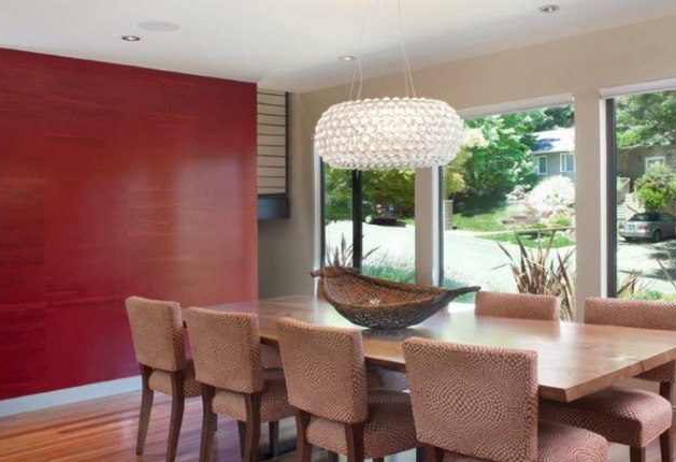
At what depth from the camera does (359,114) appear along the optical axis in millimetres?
3277

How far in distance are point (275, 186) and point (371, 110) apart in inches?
139

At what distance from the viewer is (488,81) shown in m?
5.05

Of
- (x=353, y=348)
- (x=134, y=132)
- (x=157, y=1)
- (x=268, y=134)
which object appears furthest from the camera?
(x=268, y=134)

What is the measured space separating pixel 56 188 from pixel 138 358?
175 cm

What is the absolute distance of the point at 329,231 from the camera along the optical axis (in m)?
6.56

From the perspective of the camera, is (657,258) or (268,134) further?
(268,134)

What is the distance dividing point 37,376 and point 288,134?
3249mm

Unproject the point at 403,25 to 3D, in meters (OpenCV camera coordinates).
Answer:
(0.40, -1.26, 4.23)

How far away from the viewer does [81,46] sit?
4.60m

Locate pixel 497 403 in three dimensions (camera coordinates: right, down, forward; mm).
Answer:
(488, 530, 2103)

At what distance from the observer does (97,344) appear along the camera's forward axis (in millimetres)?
5052

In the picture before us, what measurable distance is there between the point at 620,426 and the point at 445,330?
2.68 feet

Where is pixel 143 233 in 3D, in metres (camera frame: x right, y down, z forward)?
(-1.51, 0.02, 5.27)

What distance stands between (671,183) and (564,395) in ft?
9.15

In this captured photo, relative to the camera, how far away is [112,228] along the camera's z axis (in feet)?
16.7

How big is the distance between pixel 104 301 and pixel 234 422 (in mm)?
1478

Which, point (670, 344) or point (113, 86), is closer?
point (670, 344)

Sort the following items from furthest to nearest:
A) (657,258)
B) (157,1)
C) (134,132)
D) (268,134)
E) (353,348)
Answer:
1. (268,134)
2. (134,132)
3. (657,258)
4. (157,1)
5. (353,348)

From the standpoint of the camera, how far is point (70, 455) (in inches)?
147

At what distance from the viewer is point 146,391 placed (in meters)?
3.70

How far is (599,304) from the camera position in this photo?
3.49m

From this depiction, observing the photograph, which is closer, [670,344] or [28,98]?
[670,344]
